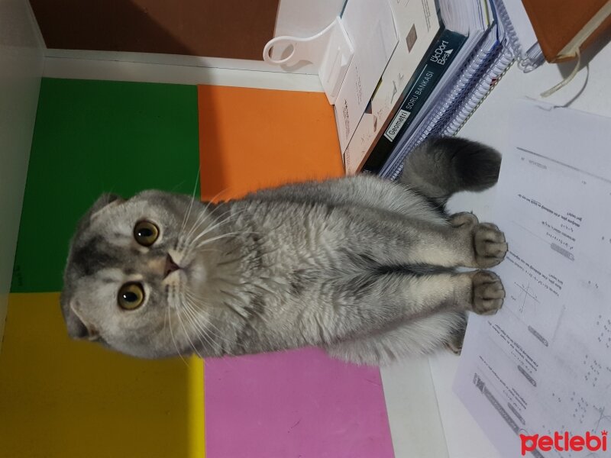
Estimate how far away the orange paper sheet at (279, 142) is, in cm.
60.7
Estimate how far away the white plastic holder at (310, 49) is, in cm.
59.1
